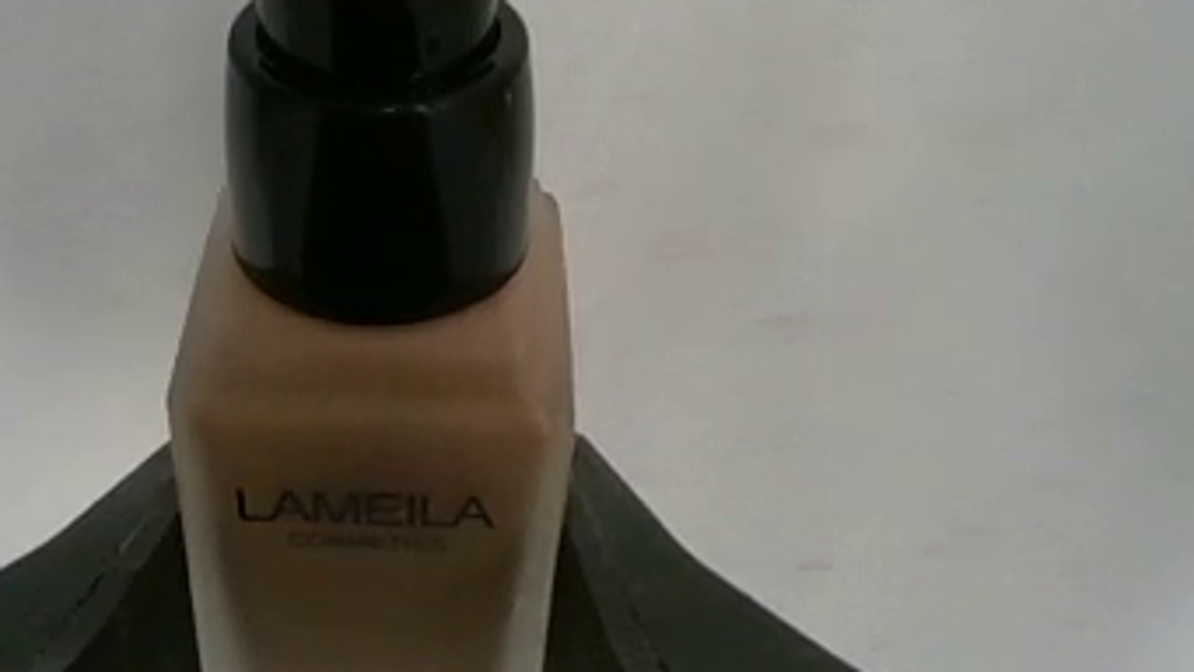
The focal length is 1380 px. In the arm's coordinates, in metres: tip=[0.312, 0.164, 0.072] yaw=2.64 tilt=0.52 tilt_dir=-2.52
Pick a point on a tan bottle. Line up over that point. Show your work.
Tan bottle: pixel (365, 519)
Spot straight below the gripper: (384, 463)
Gap right in the image ≈ -0.009 m
Gap up in the image ≈ 0.017 m, after correcting for the viewing angle (in raw pixels, the point is below the landing spot)
Image right, in the arm's axes = (cos(yaw), sin(yaw)) = (cos(2.64), sin(2.64)) = (-0.877, 0.481)
Image up, in the arm's axes = (-sin(yaw), cos(yaw)) = (-0.481, -0.877)
Move = gap right · image right + gap up · image up = -0.009 · (-0.877, 0.481) + 0.017 · (-0.481, -0.877) = (0.000, -0.019) m
Target = tip + move = (0.312, 0.164) + (0.000, -0.019) = (0.312, 0.145) m
Length of the move = √(0.000² + (-0.019)²) = 0.019 m
Lined up before moving (within 0.02 m)? 0.019 < 0.02, so yes
